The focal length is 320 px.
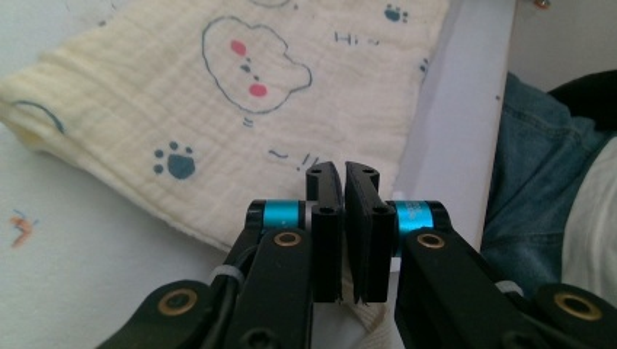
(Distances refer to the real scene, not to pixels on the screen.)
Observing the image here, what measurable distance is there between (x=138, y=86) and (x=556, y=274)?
0.902 ft

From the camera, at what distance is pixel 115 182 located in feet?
0.36

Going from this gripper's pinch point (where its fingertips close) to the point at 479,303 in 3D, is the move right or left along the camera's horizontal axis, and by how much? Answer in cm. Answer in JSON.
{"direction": "right", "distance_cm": 1.9}

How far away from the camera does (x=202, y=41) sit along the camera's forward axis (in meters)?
0.15

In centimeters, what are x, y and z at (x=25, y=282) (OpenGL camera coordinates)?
(-8.7, -3.3, -9.7)

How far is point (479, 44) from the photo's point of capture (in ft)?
0.67

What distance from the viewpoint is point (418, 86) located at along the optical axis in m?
0.17

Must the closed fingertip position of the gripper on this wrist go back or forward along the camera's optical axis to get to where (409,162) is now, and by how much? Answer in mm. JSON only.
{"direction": "forward", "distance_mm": 32}

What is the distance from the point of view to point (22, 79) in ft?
0.36

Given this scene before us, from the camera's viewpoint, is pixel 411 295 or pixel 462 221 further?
pixel 462 221

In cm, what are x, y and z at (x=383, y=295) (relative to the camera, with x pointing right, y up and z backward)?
(1.9, -3.1, -8.1)

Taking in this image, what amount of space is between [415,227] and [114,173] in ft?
0.34

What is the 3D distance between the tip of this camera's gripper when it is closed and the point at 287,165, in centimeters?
3.0

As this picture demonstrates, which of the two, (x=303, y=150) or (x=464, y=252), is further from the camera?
(x=303, y=150)

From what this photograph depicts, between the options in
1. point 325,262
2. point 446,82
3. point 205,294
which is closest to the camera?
point 205,294

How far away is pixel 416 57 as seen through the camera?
0.19 meters

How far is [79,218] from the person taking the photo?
10.9 cm

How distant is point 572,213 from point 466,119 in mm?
139

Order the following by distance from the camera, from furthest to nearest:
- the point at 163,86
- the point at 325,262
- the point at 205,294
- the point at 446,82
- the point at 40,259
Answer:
the point at 446,82
the point at 163,86
the point at 40,259
the point at 325,262
the point at 205,294

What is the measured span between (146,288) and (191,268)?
1.5cm

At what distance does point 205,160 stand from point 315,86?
68mm

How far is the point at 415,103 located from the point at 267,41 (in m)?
0.09

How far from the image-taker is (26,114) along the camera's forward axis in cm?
10.6

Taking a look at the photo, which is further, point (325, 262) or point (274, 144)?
point (274, 144)

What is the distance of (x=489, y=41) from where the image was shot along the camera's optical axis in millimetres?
209

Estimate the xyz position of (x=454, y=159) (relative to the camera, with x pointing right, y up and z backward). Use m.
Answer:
(0.070, 0.007, -0.151)

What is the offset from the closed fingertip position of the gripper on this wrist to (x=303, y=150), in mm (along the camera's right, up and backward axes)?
(-12, 18, -25)
